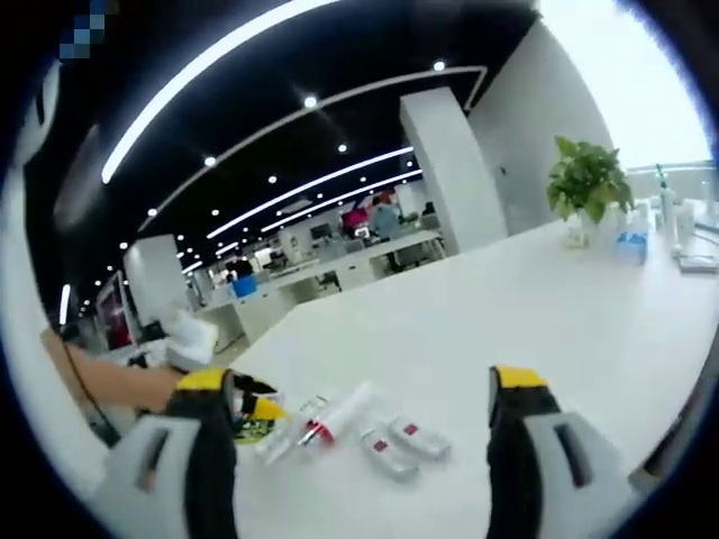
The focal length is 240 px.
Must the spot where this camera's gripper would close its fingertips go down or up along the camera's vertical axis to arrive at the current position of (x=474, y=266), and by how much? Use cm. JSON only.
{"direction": "up", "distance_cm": 5.4}

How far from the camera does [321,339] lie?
2.233 ft

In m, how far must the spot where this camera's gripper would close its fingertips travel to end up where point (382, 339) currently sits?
0.45

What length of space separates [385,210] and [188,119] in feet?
12.28

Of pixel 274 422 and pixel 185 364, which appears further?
pixel 274 422

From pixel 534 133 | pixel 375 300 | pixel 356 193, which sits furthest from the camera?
pixel 356 193

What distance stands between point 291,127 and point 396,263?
101.89 inches

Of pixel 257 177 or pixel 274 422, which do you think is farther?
pixel 257 177

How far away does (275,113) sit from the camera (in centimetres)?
233.9

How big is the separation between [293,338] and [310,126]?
3268mm

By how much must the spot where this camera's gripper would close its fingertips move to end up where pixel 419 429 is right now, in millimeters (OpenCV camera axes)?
(56, 132, 90)

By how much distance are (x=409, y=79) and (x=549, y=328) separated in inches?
114.17

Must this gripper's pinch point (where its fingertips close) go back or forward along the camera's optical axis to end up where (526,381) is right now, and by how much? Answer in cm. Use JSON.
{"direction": "back", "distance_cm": 5.4}

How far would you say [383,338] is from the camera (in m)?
0.56

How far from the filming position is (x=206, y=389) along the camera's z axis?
0.247ft

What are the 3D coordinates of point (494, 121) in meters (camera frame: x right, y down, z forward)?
(1.924, -2.089, 2.516)

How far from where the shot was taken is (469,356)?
35.9 centimetres

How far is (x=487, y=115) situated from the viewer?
2.63 meters

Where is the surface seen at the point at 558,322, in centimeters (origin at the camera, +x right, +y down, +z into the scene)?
(36.0, 10.3, 30.7)

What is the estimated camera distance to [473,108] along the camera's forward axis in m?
2.88

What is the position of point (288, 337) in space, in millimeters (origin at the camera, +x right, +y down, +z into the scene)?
(-266, 258, 800)

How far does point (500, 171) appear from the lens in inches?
114.96

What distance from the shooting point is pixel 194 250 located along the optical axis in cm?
490.3

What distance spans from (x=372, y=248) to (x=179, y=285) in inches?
153.03

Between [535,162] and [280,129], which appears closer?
[535,162]

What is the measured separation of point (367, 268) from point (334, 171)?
10.448ft

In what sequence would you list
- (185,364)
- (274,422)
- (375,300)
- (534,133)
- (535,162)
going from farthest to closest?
(535,162)
(534,133)
(375,300)
(274,422)
(185,364)
